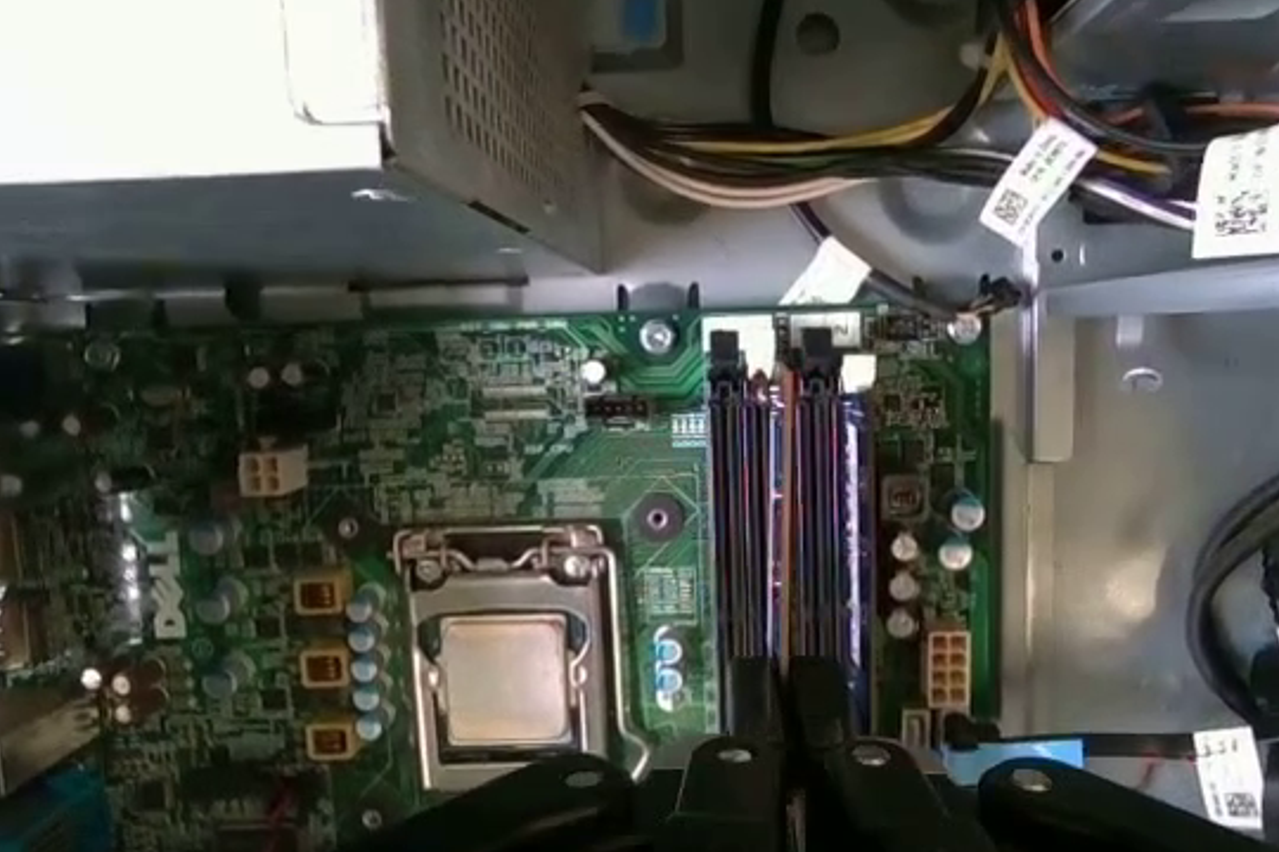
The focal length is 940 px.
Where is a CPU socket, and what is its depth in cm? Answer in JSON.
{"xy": [512, 604], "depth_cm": 22.3}
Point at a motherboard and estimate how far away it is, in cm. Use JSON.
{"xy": [297, 581], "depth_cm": 21.9}
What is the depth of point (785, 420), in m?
0.206
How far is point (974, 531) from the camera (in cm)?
22.5
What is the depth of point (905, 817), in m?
0.101
